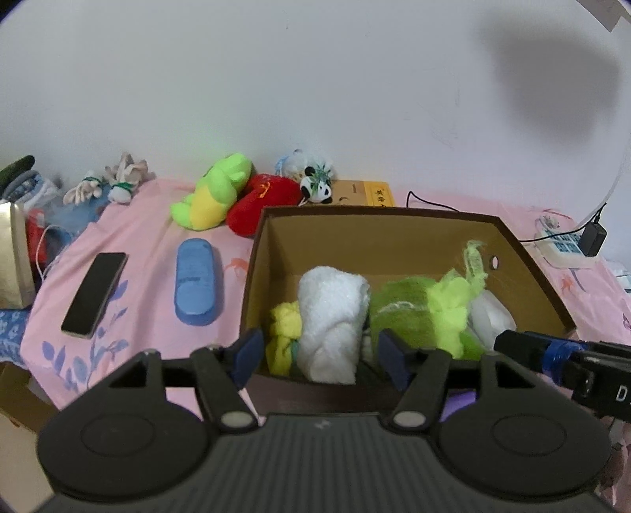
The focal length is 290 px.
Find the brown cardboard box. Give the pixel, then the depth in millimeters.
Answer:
(524, 260), 309 millimeters

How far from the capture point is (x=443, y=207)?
0.586 m

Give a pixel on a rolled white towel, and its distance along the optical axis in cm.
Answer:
(331, 315), 23.6 cm

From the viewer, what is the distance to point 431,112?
0.506 m

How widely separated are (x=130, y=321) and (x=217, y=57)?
489mm

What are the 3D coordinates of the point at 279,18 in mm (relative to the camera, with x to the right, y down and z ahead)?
(-84, -441, 389)

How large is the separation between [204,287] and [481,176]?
61.3cm

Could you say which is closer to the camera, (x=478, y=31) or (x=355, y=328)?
(x=355, y=328)

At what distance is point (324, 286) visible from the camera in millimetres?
254

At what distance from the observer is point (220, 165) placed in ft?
1.655

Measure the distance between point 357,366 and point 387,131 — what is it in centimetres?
47.3

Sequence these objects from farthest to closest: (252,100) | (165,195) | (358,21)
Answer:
1. (165,195)
2. (252,100)
3. (358,21)

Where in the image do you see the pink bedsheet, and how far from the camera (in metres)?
[150,300], 0.359 metres

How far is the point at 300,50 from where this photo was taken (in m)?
0.434

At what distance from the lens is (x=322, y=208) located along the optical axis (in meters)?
0.346

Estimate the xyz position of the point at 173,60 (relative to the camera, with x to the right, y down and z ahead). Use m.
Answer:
(-0.307, -0.406, 0.427)

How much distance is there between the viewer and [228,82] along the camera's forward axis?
18.59 inches

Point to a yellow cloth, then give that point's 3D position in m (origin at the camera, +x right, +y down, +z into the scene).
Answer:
[284, 331], at (-0.043, 0.072, 0.300)

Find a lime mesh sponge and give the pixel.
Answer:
[453, 304]

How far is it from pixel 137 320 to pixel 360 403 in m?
0.303

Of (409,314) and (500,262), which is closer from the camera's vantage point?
(409,314)

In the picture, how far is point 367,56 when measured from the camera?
1.442ft
